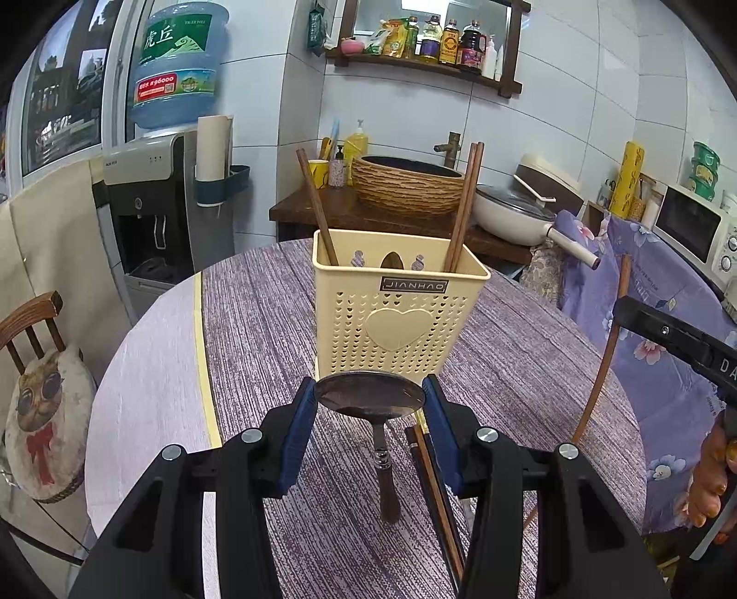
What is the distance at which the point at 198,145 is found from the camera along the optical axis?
0.496 m

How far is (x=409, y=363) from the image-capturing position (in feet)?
0.882

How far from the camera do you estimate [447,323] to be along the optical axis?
24.0cm

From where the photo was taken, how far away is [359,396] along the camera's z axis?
4.32 inches

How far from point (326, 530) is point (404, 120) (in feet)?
3.964

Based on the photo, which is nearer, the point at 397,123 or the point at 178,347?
the point at 178,347

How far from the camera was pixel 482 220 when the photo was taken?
2.536 feet

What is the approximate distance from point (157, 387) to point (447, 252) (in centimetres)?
34.4

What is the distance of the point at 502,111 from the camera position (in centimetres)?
84.6

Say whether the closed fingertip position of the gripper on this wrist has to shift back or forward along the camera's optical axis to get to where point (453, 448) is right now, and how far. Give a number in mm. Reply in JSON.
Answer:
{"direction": "back", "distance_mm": 59}

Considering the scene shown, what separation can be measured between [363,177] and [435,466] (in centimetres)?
75.0

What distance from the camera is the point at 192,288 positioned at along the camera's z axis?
0.388 m

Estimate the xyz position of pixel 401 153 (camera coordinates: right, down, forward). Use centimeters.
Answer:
(13.1, -63.0, 101.7)

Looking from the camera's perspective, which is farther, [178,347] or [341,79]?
[341,79]

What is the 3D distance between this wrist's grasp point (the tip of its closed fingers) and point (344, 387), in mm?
22

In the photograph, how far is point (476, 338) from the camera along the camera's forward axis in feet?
1.282

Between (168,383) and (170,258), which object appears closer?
(168,383)

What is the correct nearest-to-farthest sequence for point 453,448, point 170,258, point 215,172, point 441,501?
1. point 453,448
2. point 441,501
3. point 215,172
4. point 170,258

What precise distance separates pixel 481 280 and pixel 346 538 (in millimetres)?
234

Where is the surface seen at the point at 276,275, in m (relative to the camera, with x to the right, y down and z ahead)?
(-0.155, -0.056, 0.451)

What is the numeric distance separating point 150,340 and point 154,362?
1.70 inches

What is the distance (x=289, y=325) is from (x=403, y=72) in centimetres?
107.6

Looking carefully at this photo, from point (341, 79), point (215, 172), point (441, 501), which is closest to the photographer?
point (441, 501)

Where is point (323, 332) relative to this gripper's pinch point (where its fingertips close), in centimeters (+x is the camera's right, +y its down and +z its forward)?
(-3.7, -1.5, 9.8)

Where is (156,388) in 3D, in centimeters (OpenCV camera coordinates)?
(-23.7, 8.9, 24.0)

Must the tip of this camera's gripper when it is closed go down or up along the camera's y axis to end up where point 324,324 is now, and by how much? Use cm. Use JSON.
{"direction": "up", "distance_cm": 2.3}

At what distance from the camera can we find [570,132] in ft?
2.684
